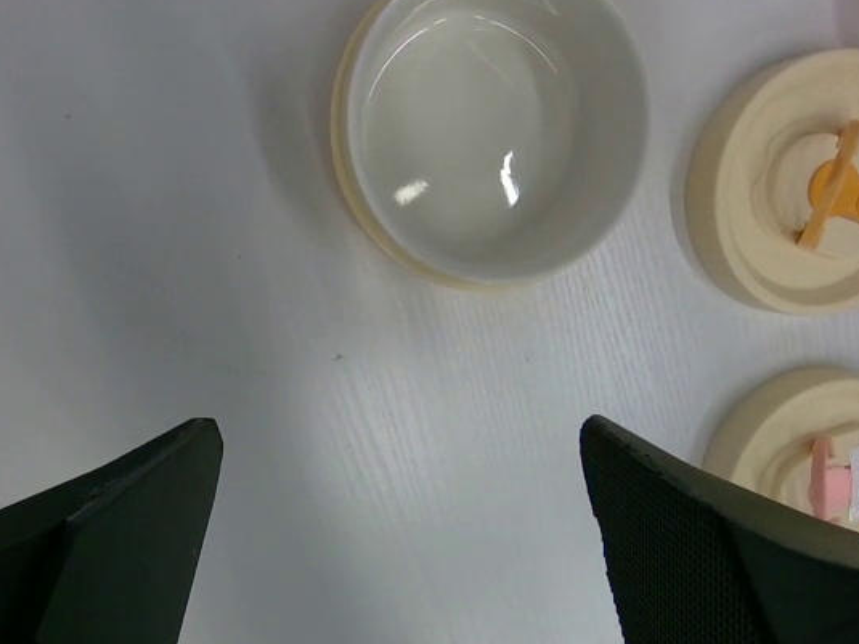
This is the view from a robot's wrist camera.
How far left or right should I steer the arm to line up with the pink-handled lid at (816, 448)?
A: 8 inches right
B: 8 inches left
A
gripper to the yellow-rimmed container at (487, 119): go left or go right?
A: right
B: left
A
does the orange-handled lid at (800, 207) fall within 20 inches of gripper tips
A: Yes
B: No
A
If we only count the gripper's forward direction, how far is the pink-handled lid at (816, 448) from the fingertips?
A: 1 inch
B: 3 inches
B
